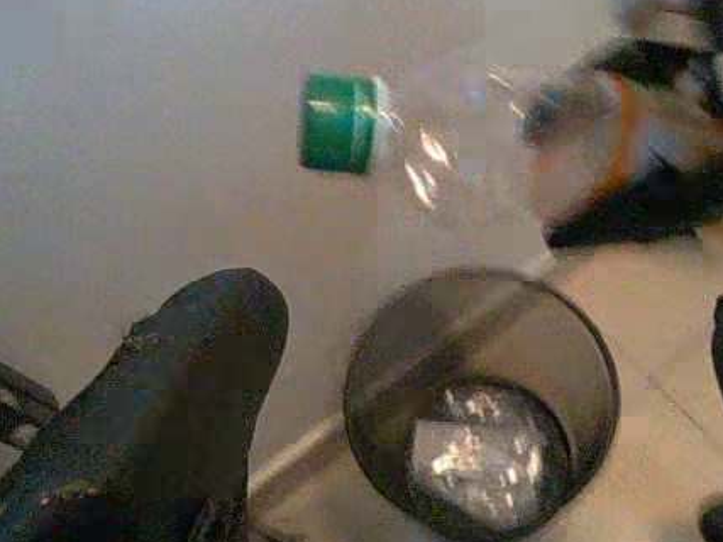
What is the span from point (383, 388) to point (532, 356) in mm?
179

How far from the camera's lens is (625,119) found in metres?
0.189

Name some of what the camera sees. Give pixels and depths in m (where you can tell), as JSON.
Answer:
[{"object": "bottle", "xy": [449, 161], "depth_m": 0.207}, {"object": "bin", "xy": [369, 434]}]

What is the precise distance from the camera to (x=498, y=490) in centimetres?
78.3

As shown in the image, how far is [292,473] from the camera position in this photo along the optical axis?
0.837m

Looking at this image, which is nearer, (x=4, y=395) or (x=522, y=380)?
(x=4, y=395)

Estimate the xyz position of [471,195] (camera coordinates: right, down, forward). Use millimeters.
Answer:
(34, -23, 210)

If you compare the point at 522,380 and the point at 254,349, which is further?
the point at 522,380

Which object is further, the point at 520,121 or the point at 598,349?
the point at 598,349

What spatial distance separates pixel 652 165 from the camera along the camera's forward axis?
0.191 meters

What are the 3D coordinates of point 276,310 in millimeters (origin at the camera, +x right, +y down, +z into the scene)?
(-12, 6, 102)

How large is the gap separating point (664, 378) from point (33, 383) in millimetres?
690

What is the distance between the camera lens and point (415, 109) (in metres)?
0.201

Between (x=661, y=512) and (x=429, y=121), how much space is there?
2.382ft

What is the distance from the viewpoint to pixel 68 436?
0.218 ft

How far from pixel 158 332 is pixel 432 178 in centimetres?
13.9

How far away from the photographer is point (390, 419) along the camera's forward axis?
0.834 metres

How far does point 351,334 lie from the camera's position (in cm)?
71.8
